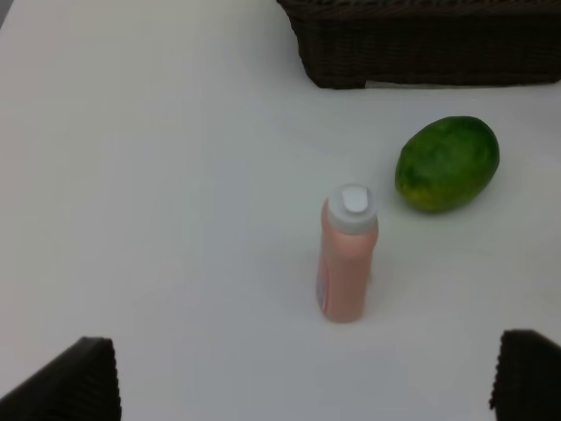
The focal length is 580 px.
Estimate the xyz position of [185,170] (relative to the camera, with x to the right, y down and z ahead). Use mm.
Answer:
(-78, -33, 483)

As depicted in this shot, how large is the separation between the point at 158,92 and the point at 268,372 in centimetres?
28.8

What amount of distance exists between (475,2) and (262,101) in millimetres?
195

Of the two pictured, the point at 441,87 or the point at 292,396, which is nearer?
the point at 292,396

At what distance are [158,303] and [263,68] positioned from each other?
262 mm

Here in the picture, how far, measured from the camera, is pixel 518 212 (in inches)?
17.88

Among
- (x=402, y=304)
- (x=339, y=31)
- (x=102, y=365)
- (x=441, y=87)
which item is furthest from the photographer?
(x=441, y=87)

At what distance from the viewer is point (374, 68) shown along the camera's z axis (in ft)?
1.70

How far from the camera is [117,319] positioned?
40.1 cm

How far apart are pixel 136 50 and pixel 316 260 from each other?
11.68 inches

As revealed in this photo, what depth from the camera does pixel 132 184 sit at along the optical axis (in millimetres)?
474

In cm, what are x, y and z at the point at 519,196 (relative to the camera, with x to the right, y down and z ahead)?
(18.9, -1.1, 46.4)

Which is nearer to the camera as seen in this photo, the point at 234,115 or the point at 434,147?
the point at 434,147

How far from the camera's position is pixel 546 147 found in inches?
19.52

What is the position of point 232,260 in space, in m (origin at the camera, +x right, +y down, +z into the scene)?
(-0.035, 0.037, 0.429)

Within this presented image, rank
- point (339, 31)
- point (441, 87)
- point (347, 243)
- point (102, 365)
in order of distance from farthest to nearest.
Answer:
point (441, 87) > point (339, 31) > point (347, 243) > point (102, 365)

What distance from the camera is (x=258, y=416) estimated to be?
0.36 meters

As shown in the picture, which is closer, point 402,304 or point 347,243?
point 347,243

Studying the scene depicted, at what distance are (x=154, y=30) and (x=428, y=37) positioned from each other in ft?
0.92

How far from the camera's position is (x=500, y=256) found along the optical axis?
1.410 feet

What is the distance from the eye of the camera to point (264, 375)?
376 millimetres

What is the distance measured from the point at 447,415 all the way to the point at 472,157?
0.17 meters

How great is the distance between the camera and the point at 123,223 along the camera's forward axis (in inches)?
17.71
